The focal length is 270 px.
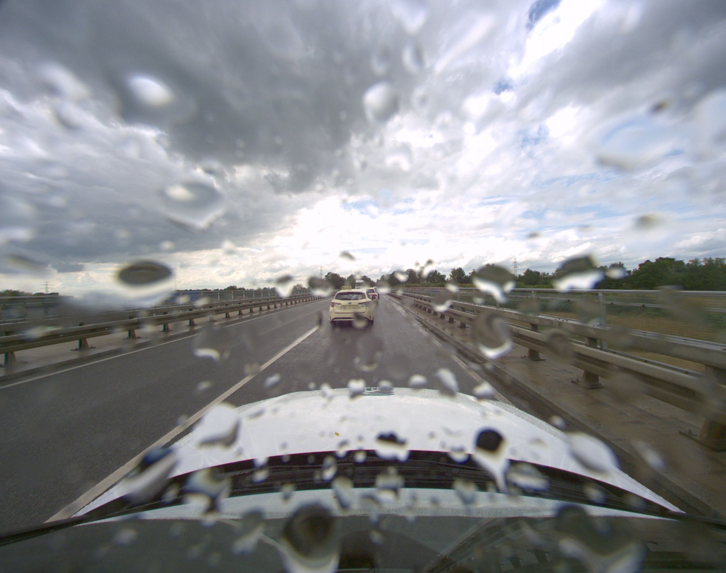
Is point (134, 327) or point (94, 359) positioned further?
point (134, 327)

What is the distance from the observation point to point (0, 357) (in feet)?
19.5

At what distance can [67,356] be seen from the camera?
6030 millimetres

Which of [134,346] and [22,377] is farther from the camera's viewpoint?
[134,346]

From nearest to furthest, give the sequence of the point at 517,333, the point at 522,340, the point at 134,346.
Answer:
the point at 522,340, the point at 517,333, the point at 134,346

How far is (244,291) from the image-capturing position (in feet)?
72.5

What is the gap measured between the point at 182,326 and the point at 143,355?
4.69 m

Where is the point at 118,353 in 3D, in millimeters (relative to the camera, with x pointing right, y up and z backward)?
(-6126, -1668, -6678)

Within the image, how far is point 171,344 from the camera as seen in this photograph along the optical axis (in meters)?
7.53

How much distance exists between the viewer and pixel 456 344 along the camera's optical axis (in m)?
6.84

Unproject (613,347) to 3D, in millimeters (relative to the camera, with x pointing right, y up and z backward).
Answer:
(32244, -8128, -35656)

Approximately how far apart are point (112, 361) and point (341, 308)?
625 centimetres

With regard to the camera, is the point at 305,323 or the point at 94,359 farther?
the point at 305,323

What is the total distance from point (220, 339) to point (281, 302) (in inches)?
491

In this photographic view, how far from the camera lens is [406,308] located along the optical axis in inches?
709

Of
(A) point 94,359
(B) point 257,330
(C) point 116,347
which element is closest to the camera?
(A) point 94,359

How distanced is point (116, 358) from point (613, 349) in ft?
158

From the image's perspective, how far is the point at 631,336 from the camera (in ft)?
9.97

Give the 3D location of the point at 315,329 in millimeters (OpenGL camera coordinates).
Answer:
(-1875, -1582, -9697)

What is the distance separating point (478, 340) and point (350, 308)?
476cm

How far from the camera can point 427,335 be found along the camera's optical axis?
27.4ft

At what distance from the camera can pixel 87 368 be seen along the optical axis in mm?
5372

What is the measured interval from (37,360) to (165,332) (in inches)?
135
